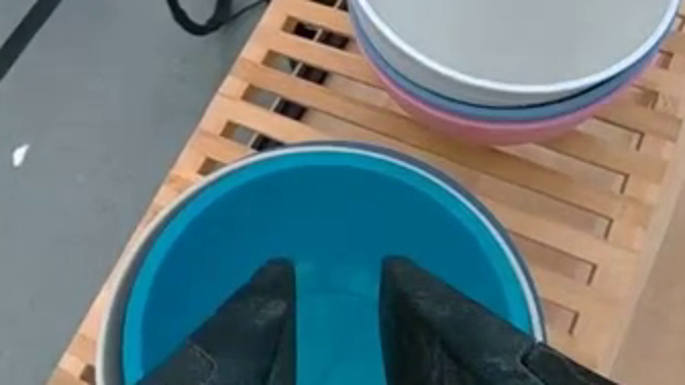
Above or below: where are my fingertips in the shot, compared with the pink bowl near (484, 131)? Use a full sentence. The fingertips appear below the pink bowl near (484, 131) in the shot.
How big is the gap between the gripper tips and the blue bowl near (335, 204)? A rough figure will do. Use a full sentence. From the end effector fingertips to the blue bowl near (335, 204) it is 7 in.
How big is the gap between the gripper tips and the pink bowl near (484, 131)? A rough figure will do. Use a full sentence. From the end effector fingertips to the pink bowl near (484, 131) it is 8 in.
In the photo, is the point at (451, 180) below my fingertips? No.
